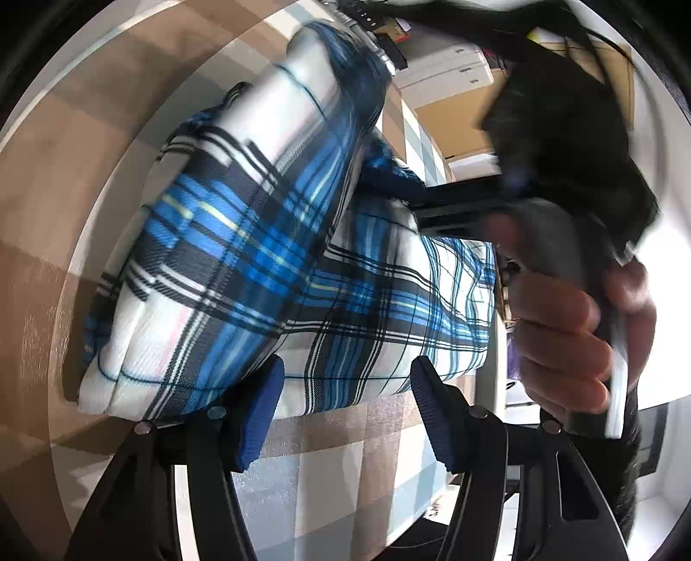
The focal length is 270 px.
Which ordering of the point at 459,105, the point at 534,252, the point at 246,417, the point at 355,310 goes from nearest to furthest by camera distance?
the point at 246,417
the point at 534,252
the point at 355,310
the point at 459,105

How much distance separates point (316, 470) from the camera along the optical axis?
0.13 metres

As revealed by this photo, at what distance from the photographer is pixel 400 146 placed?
293mm

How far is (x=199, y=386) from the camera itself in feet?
0.24

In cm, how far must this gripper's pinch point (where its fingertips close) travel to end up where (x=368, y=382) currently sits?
3.7

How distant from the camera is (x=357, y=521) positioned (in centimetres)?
15.3

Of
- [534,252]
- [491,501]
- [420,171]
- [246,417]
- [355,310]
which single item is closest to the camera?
[491,501]

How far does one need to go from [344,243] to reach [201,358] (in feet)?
0.34

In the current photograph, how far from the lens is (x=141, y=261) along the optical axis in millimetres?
55

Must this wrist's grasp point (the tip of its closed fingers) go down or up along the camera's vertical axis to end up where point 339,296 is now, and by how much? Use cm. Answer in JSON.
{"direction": "up", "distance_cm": 3.5}

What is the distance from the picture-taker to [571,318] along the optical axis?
0.08 metres

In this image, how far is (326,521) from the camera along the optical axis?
5.09 inches

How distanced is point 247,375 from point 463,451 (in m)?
0.08

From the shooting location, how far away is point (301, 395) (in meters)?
0.13

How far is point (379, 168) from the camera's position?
0.16 m

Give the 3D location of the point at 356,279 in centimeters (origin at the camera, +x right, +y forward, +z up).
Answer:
(0.7, 15.3, 0.9)

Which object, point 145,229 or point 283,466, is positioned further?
point 283,466

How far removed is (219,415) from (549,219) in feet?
0.52

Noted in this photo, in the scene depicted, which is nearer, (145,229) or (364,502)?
(145,229)

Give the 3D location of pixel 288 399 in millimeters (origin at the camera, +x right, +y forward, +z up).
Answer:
(-28, 122, -51)

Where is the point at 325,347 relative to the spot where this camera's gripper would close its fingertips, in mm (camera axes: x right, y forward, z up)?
(-10, 7, 8)

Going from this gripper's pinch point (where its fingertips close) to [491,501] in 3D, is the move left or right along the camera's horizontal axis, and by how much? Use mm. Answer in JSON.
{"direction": "right", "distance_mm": 36}

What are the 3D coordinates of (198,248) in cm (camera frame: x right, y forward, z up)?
(-4.1, 6.6, 1.3)

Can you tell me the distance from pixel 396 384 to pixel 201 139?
0.18m

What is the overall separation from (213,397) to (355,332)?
3.45 inches

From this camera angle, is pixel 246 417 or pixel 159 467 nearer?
pixel 159 467

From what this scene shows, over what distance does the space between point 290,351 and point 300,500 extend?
0.09m
